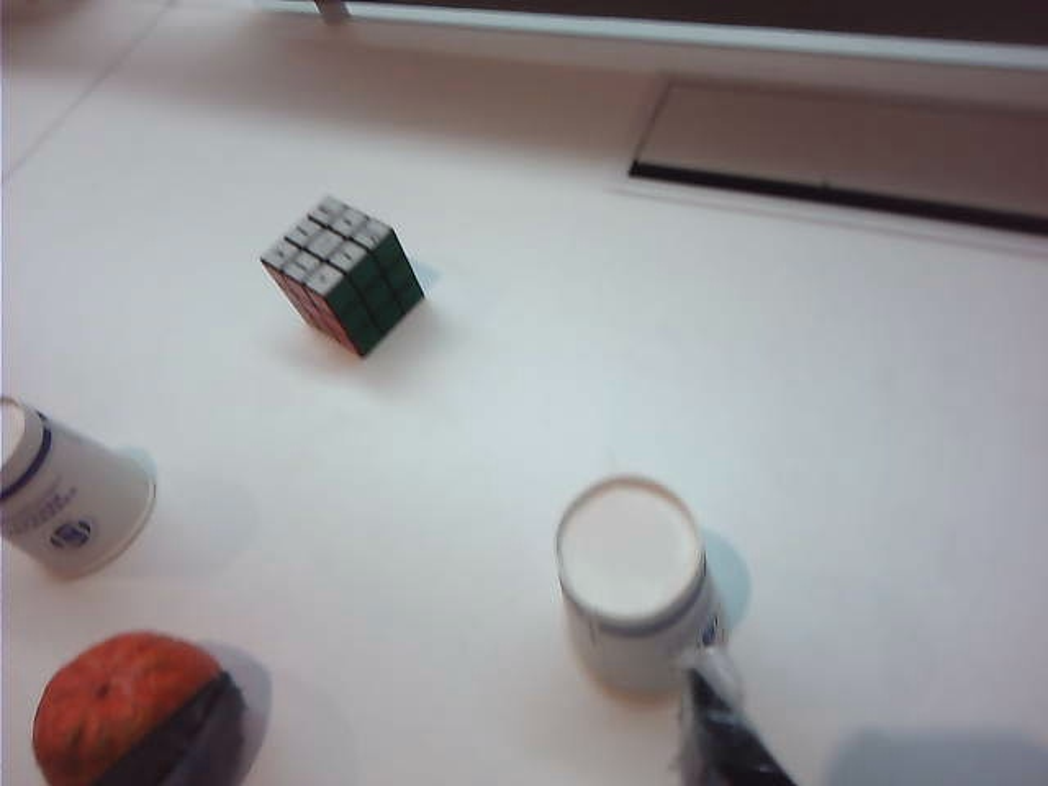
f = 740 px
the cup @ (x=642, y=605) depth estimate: 10 in
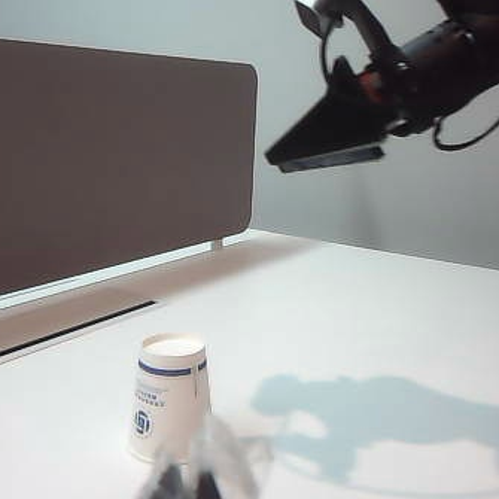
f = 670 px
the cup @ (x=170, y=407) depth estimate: 21 in
